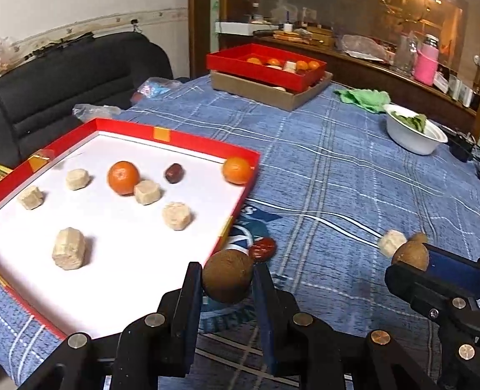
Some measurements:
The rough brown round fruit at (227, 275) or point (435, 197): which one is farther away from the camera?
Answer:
Point (435, 197), by depth.
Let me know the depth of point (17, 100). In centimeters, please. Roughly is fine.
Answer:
Approximately 71 centimeters.
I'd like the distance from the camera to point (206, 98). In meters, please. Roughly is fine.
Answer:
Its depth is about 0.51 meters.
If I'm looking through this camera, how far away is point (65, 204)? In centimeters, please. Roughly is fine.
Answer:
Around 23 centimeters.
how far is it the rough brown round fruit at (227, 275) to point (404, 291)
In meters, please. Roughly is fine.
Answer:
Estimated: 0.09 meters.
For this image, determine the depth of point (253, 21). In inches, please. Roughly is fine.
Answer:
Its depth is about 40 inches.
